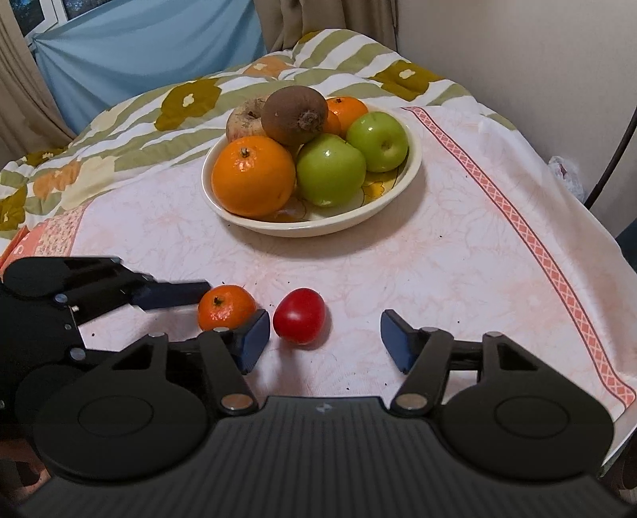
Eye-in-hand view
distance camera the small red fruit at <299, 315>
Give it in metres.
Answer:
0.166
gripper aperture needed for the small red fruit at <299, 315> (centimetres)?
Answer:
2.9
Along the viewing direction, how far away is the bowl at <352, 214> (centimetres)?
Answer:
19.1
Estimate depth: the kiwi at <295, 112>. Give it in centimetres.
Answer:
18.7
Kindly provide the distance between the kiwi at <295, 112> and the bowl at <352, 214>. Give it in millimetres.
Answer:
80
